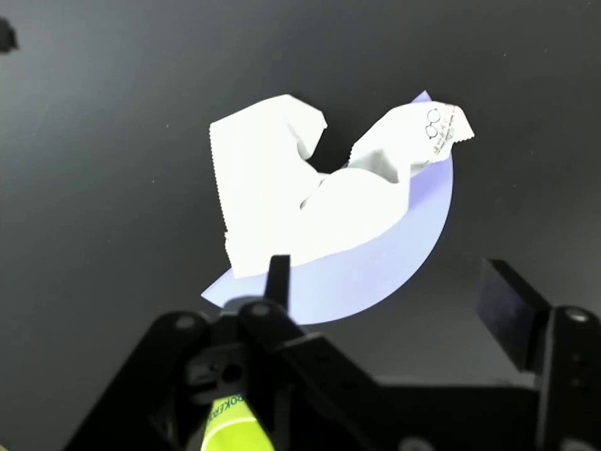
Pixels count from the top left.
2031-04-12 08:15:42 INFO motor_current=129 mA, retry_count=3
From the camera's viewpoint, is the spot at column 86, row 270 closer in than the spot at column 231, row 108?
Answer:
no
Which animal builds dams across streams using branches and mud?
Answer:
The beaver
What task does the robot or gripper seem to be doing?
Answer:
It seems to be reaching toward a crumpled white wrapper or tissue and a pale purple piece on a dark surface, perhaps to pick something up.
Tell me how far it is between the white cloth located at column 302, row 206 and the spot at column 580, row 99. Roughly is fine.
Answer:
23 cm
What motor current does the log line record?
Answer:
129 mA
Say the depth of the black table located at column 559, row 206. Roughly is fine.
Answer:
39 cm
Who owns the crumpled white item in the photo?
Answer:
The photo can't tell us that.
Distance, the black table located at column 559, row 206 to the spot at column 443, row 295? Roughly is fine.
Answer:
13 cm
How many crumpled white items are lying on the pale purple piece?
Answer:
One
